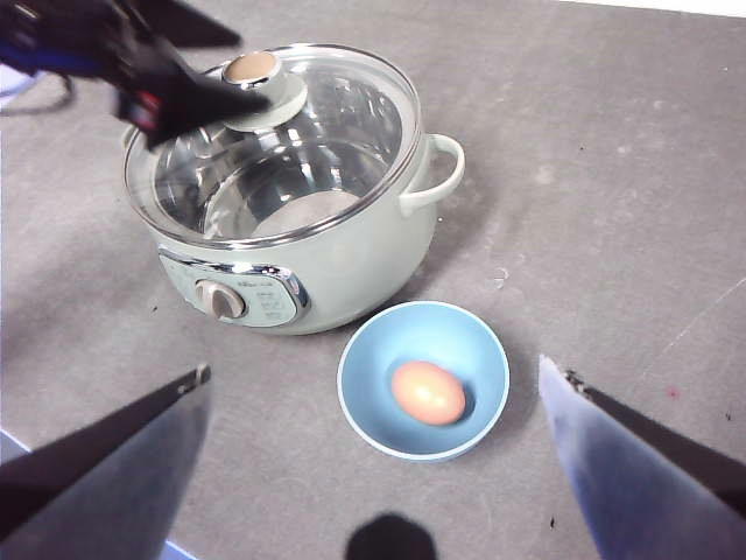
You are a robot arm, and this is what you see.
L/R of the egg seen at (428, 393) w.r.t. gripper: right
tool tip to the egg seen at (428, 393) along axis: 20.7 centimetres
